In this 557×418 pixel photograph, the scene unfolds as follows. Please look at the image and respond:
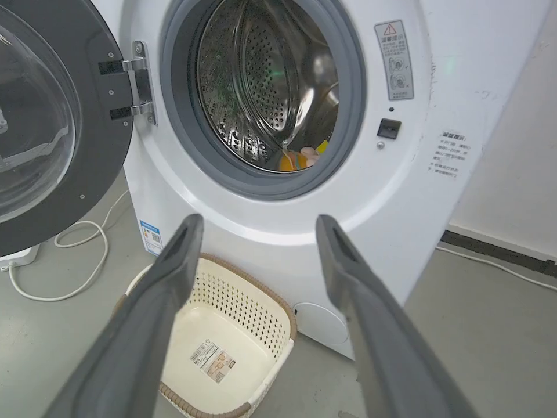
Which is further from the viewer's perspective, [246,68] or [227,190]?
[246,68]

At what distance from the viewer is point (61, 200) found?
1.466 ft

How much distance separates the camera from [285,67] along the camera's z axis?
0.73 m

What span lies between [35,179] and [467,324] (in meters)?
0.92

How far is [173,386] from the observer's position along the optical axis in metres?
0.51

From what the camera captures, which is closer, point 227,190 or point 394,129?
point 394,129

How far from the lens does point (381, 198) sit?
387 millimetres

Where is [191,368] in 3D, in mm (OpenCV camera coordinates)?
(-173, 317, 548)

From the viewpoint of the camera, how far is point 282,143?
840 millimetres

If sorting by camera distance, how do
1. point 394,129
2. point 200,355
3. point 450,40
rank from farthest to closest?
point 200,355, point 394,129, point 450,40

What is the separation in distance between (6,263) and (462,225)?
1.31 metres

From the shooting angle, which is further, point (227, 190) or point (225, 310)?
point (225, 310)

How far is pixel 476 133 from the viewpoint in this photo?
29.7 cm

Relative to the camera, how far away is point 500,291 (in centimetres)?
79.0

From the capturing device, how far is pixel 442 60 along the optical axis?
0.918 ft

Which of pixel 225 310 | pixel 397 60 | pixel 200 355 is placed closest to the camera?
pixel 397 60

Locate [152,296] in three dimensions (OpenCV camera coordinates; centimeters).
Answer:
(-3.3, 2.4, 7.3)

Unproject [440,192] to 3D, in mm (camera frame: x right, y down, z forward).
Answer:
(185, -19, 342)

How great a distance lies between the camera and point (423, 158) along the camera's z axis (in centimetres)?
33.1

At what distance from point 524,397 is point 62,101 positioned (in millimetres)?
970

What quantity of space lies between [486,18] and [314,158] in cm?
43.2

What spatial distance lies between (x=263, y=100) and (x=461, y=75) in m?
0.59

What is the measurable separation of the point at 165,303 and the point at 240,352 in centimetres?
58.2
